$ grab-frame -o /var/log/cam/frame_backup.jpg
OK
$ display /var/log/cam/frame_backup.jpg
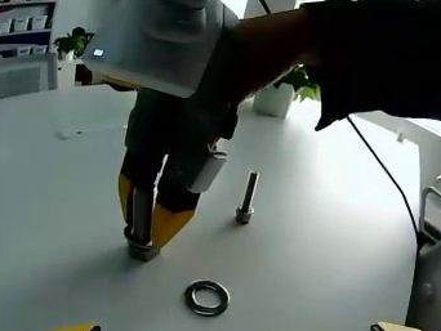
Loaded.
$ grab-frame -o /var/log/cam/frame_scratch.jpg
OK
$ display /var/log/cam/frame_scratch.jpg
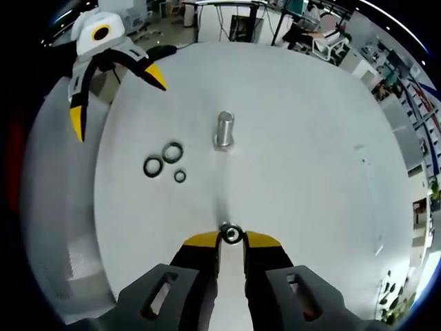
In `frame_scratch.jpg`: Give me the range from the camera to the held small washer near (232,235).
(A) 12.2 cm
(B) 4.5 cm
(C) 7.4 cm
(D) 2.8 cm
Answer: A
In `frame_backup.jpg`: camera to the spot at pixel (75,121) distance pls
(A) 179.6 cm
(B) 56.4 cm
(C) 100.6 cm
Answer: B
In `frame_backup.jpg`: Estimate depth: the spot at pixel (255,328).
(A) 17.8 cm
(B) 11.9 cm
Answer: A
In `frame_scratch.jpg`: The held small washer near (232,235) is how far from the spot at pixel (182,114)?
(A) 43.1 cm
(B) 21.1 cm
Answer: B
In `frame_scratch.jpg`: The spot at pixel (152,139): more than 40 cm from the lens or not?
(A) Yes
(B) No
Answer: B
